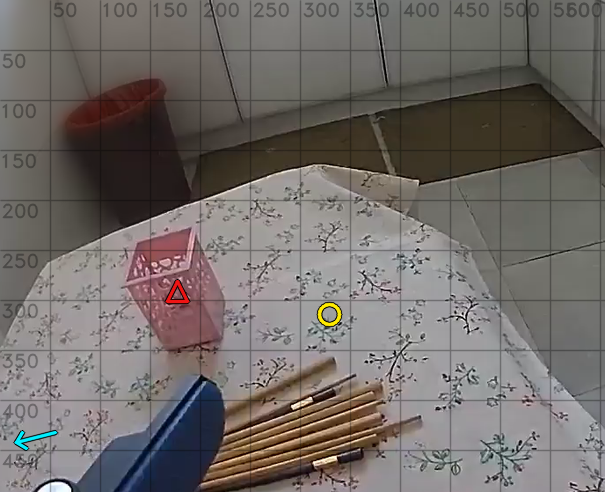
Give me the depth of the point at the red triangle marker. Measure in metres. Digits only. 0.527
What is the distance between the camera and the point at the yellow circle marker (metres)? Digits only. 0.556
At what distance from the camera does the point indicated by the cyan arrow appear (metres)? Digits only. 0.521
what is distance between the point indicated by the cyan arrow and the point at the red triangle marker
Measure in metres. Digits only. 0.269
